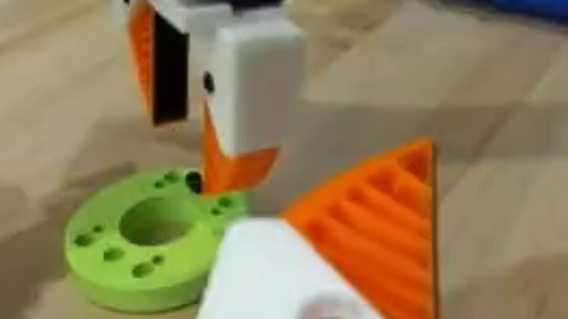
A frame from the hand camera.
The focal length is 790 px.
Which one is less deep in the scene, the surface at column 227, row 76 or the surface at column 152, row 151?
The surface at column 227, row 76 sits closer.
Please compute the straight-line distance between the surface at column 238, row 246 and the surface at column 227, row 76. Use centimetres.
17.6 cm or so.
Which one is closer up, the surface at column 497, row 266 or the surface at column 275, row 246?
The surface at column 275, row 246 is closest.
